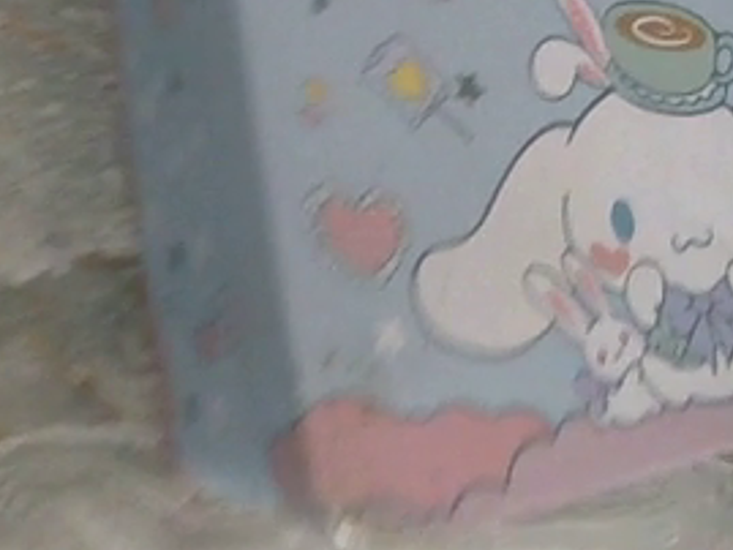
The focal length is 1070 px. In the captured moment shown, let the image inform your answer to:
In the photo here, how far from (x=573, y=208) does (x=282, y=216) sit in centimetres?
5.8

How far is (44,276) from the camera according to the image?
0.727ft

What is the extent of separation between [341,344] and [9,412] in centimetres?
8.4

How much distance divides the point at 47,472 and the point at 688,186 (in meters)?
0.140

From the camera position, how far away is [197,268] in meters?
0.197

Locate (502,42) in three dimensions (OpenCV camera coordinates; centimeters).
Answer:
(2.4, -4.2, 19.0)

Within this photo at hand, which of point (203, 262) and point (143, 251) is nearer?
point (203, 262)

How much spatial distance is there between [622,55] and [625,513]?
0.136 metres

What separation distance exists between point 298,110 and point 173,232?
0.159ft

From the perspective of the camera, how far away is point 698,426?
0.672ft

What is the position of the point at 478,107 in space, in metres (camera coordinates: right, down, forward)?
(0.020, -0.030, 0.187)

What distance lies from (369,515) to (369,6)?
0.082 metres

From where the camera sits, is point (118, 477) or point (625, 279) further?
point (118, 477)

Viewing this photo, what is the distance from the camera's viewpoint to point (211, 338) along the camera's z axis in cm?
19.6

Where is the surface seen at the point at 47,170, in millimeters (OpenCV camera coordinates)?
(-67, -22, 224)

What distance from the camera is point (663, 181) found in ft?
0.679

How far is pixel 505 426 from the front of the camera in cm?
18.3

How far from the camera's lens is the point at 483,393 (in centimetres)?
18.2

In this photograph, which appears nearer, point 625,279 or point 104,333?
point 625,279

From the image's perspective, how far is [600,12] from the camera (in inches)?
7.98

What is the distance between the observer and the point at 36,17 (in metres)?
0.225
